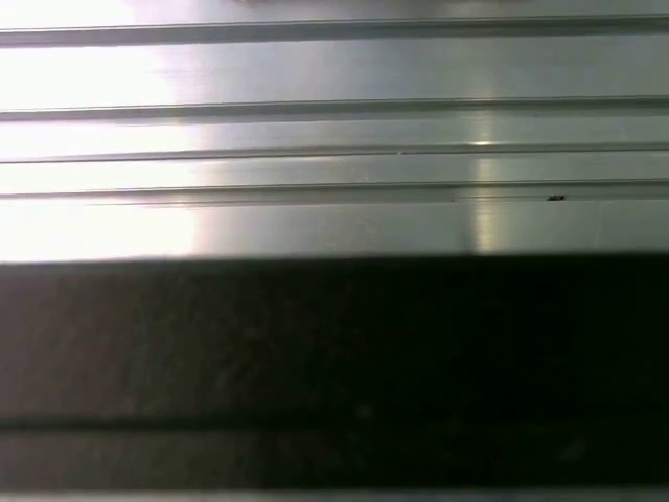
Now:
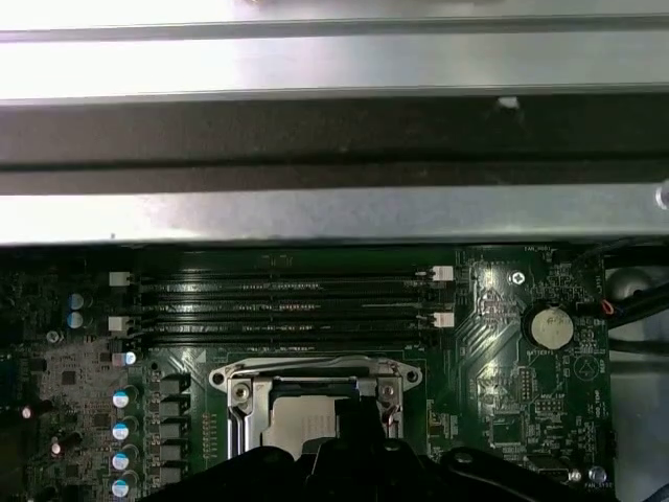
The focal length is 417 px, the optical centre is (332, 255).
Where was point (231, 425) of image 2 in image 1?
out of view
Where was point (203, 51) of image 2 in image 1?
[180, 58]
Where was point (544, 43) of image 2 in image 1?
[580, 47]
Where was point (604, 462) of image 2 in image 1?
out of view
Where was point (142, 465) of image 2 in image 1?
out of view
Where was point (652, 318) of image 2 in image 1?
out of view
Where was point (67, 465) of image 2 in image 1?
out of view
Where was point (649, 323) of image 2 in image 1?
out of view
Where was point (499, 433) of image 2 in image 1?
out of view
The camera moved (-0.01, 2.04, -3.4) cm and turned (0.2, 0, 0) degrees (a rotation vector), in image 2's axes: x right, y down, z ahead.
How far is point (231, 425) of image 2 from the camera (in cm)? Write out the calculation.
Same point in image 1: out of view, so can't triangulate
Depth ≈ 19.6 cm
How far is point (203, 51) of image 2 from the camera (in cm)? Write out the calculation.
Same point in image 1: (180, 58)
Lens distortion: small
Without the rotation = (180, 58) rotated by (-0.2, 0, 0) degrees = (180, 60)
Disparity in x = 180 - 203 = -23 px
Pixels from centre = 180 - 332 = -152 px
Depth = (focal length × move right - pixels from centre × move ahead) / disparity = (417 × (-0.01) - (-152) × (-3.4)) / (-23) = (-4.17 - 516.8) / (-23) = -520.97 / (-23) = 22.7 cm
